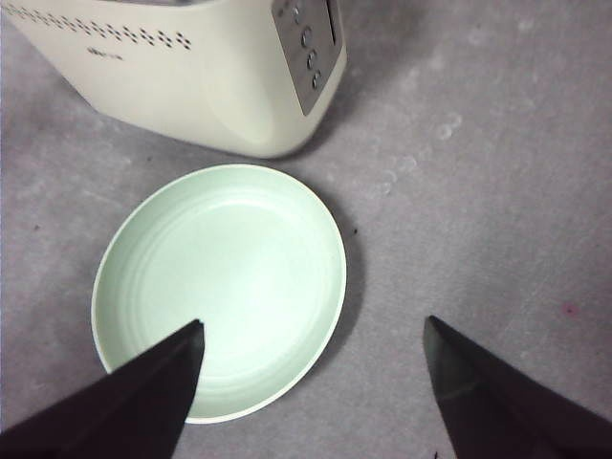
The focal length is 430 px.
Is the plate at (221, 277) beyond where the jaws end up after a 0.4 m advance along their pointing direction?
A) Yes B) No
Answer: B) No
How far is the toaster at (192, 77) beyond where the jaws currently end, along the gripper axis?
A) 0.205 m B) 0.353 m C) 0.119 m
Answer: A) 0.205 m
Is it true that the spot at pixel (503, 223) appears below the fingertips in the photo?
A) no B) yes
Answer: A) no
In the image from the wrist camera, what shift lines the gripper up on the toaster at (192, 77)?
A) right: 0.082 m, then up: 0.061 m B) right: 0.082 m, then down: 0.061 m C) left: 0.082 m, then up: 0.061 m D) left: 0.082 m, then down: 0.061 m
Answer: C) left: 0.082 m, then up: 0.061 m
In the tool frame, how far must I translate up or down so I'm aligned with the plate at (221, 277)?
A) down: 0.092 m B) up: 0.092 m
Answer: A) down: 0.092 m
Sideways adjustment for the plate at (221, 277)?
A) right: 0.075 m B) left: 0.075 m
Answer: B) left: 0.075 m
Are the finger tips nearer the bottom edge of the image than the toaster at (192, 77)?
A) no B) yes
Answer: B) yes
